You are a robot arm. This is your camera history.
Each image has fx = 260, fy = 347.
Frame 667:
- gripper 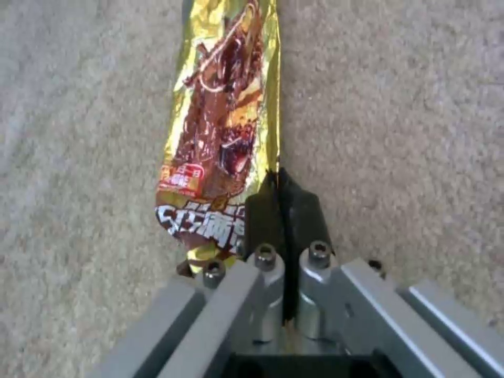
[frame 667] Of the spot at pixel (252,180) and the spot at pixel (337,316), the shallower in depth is the spot at pixel (337,316).
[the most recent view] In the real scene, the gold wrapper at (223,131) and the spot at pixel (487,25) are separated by thirteen centimetres, point to point.
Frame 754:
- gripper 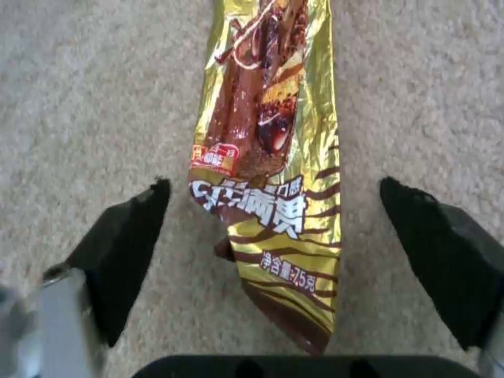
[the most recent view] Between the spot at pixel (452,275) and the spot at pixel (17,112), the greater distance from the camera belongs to the spot at pixel (17,112).
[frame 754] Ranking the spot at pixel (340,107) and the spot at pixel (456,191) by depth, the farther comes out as the spot at pixel (340,107).
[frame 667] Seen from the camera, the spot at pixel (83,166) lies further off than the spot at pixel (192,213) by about four centimetres.
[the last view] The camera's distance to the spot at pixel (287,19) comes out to fourteen centimetres.
